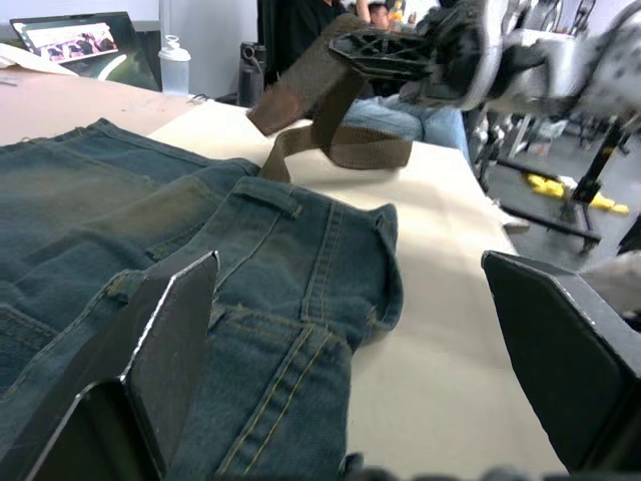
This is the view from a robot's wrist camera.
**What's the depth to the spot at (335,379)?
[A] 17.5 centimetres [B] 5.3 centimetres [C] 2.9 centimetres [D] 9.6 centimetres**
A

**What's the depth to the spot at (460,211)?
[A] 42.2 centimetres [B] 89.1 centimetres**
A

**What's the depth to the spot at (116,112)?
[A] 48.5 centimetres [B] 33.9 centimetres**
A

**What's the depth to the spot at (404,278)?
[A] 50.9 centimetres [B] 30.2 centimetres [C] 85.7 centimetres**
B

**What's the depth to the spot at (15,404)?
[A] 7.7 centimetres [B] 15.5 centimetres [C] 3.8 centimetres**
B

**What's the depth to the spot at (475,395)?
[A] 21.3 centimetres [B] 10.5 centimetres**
A

